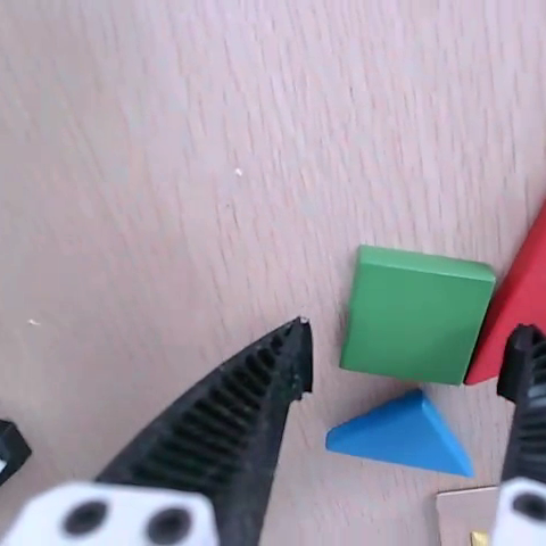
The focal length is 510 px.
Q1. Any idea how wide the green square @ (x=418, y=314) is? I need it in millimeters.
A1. Approx. 36 mm

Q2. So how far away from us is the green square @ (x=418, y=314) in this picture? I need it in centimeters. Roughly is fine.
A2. Approx. 14 cm

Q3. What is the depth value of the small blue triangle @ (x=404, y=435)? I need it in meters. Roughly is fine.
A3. Approx. 0.16 m

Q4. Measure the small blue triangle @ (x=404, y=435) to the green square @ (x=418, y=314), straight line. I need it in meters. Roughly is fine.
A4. Approx. 0.04 m

